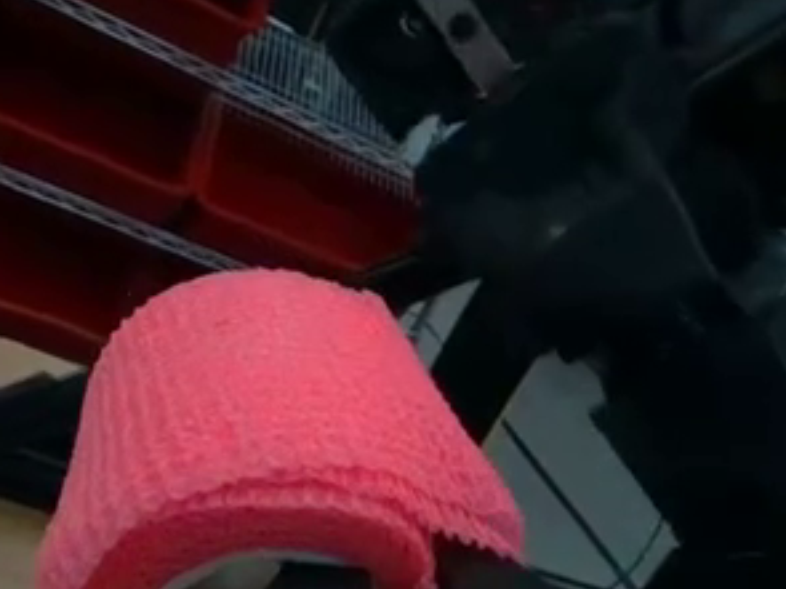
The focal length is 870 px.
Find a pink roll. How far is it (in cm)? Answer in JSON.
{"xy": [275, 446], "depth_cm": 8.7}
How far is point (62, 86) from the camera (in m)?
1.688
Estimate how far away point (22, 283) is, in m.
1.716
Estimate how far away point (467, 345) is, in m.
0.435
